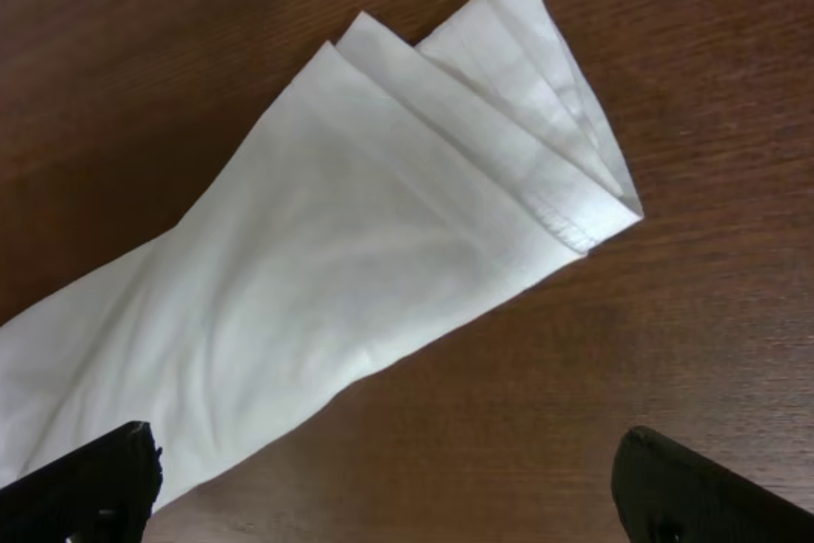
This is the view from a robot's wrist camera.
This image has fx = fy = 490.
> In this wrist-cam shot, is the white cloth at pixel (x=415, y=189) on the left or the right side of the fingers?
right
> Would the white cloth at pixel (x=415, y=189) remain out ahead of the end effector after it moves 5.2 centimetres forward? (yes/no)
yes
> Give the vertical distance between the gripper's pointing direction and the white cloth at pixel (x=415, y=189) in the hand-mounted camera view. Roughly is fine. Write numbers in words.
up two centimetres
